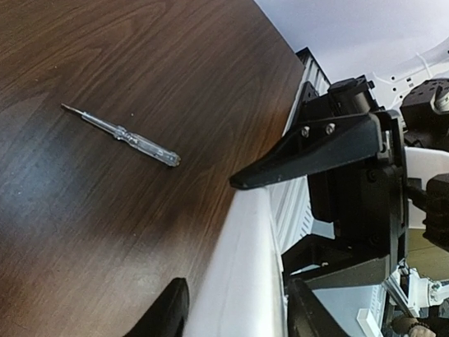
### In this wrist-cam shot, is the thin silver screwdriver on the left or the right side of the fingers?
left

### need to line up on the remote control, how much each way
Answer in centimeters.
0.4 centimeters right; 1.4 centimeters up

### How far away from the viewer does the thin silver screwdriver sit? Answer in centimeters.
25.0 centimeters

